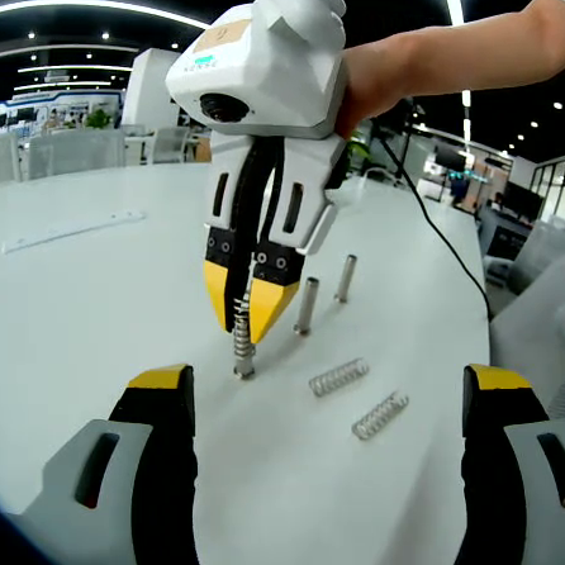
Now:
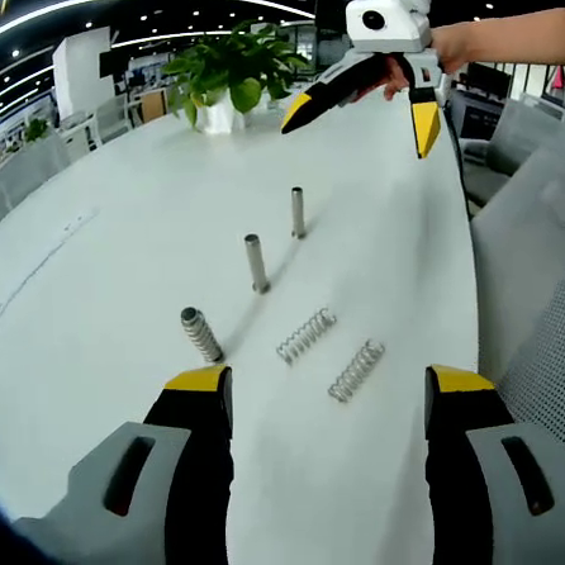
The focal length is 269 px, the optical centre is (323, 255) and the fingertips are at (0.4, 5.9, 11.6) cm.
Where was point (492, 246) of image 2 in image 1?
[507, 344]
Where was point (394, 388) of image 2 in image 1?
[410, 437]
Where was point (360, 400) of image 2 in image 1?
[379, 442]
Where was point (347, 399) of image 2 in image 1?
[367, 439]
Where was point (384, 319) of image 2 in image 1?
[408, 380]
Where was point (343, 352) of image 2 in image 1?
[370, 399]
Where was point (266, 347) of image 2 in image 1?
[299, 379]
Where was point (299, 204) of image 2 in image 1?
[350, 271]
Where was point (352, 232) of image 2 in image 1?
[388, 308]
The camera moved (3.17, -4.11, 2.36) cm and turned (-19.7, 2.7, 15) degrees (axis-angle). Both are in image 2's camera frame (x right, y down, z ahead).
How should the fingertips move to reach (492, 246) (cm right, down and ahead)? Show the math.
In image 1: (507, 344)
Lens distortion: too large to triangulate
Estimated depth ≈ 27.8 cm
Right of the camera ≈ 20.4 cm
Down from the camera ≈ -1.0 cm
Offset = (right, down, depth) - fingertips = (20.4, -1.0, 27.8) - (0.4, 5.9, 11.6) = (20.0, -6.9, 16.2) cm
Between the fingers? no
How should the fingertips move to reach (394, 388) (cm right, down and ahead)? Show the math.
In image 1: (410, 437)
Lens distortion: too large to triangulate
Estimated depth ≈ 17.1 cm
Right of the camera ≈ 5.1 cm
Down from the camera ≈ 9.6 cm
Offset = (right, down, depth) - fingertips = (5.1, 9.6, 17.1) - (0.4, 5.9, 11.6) = (4.7, 3.7, 5.5) cm
Between the fingers? no
